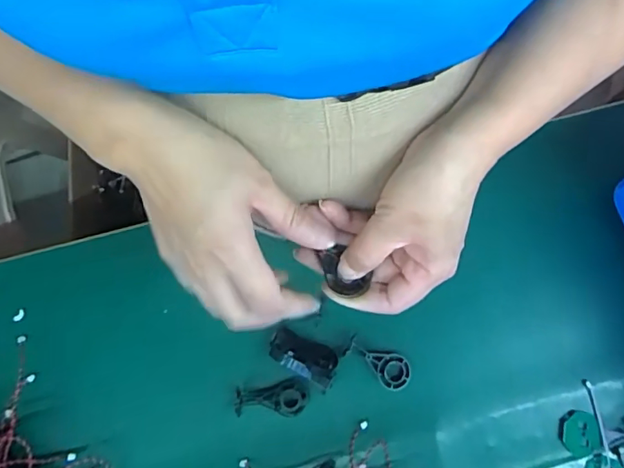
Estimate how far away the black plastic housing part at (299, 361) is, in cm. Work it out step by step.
Opposite edges: (270, 340), (335, 373)
Actual span ~ 6.5 cm
Span in pixels = sqrt((335 - 270)**2 + (373 - 340)**2) = 73 px
Focal length ~ 510 px
Depth = focal length * actual span / span in pixels = 510 * 6.5 / 73 = 45.4 cm
